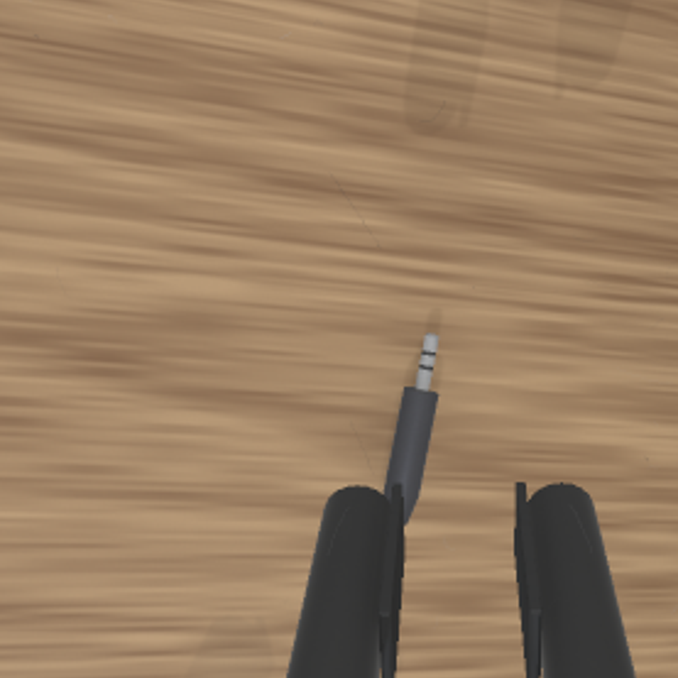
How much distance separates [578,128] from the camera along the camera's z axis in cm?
22.2

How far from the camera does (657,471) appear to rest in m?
0.236

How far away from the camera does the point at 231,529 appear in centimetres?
21.9

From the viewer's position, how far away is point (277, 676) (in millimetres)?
225

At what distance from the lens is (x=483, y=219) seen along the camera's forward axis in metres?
0.220

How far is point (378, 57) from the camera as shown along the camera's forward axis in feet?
0.694

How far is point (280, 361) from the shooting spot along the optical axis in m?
0.216

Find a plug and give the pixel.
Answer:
(414,432)
